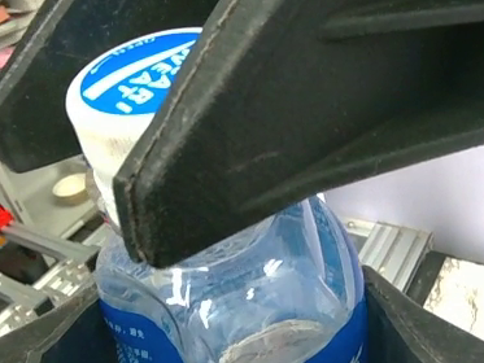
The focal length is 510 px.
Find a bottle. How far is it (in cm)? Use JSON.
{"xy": [240, 340], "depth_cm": 8.8}
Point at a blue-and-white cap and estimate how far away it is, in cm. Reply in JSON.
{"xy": [116, 95], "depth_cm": 6.9}
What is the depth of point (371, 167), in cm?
8.3
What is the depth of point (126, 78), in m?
0.073
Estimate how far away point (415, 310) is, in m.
0.102
